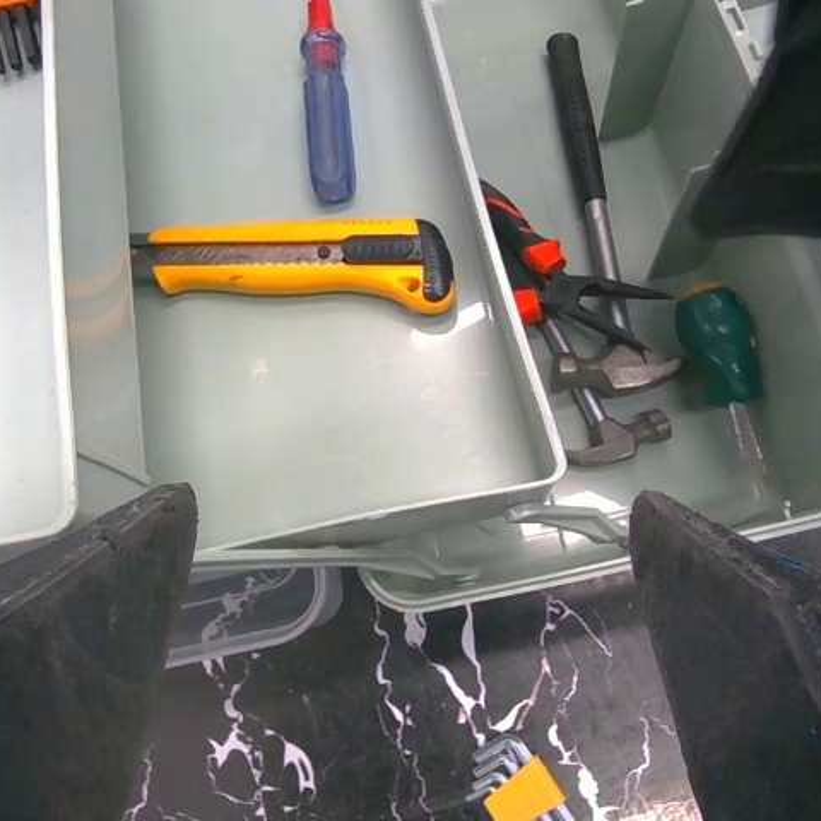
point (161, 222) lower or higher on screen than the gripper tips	higher
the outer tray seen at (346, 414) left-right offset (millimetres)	26 to the left
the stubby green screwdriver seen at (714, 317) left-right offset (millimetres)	144 to the right
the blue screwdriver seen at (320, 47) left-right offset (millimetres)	42 to the left
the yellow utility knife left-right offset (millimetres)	13 to the left
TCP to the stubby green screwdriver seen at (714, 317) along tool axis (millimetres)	184
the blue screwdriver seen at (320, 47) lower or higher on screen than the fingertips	higher
